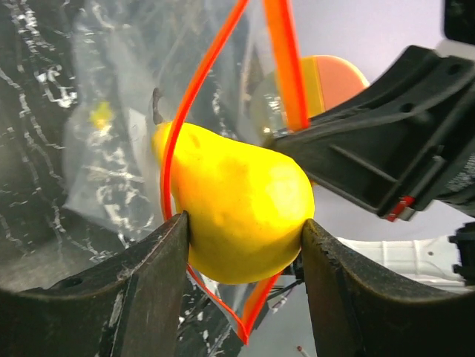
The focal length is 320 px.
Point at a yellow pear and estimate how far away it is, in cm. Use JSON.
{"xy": [242, 191], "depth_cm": 13.3}
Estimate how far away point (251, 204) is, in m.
0.130
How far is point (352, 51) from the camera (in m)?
0.719
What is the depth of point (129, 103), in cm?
41.7
